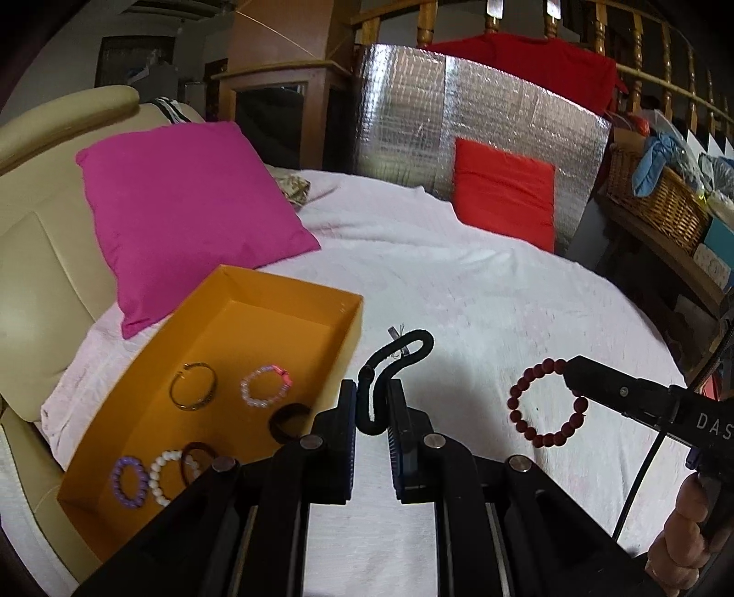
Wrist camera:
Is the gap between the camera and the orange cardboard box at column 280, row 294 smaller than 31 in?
yes

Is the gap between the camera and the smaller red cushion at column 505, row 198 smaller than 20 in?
no

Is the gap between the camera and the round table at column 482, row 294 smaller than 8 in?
no

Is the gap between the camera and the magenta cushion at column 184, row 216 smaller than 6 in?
no

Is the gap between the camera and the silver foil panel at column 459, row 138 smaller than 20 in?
no

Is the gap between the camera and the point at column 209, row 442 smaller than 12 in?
yes

